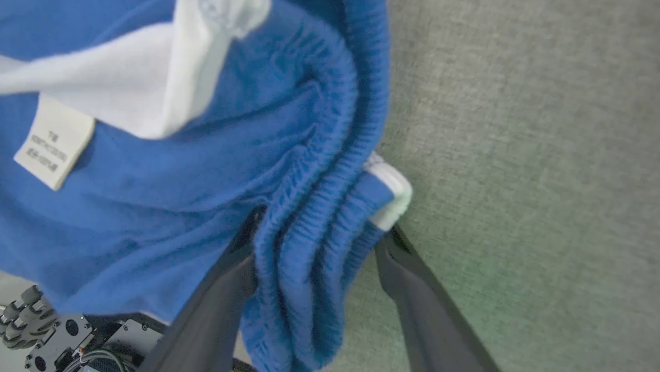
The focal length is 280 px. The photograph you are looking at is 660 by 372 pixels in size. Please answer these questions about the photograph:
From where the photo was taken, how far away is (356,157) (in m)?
0.076

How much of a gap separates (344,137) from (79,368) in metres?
0.493

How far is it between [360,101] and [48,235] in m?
0.121

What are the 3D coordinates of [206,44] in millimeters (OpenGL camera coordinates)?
(-29, 33, -63)

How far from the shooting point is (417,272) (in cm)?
7.4

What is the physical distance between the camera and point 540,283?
0.085 meters

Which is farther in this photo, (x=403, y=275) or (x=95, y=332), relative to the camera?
(x=95, y=332)

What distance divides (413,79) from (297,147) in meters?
0.038

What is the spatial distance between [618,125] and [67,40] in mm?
161

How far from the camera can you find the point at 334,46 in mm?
67

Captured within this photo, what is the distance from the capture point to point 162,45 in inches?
2.67

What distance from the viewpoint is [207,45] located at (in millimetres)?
63

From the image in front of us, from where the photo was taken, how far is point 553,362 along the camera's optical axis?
0.090 metres

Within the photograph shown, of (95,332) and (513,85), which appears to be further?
(95,332)

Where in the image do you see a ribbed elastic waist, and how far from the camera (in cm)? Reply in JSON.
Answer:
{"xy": [322, 219], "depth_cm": 8.0}

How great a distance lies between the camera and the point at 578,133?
0.073 metres

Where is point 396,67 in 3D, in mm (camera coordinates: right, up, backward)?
(18, 33, -77)
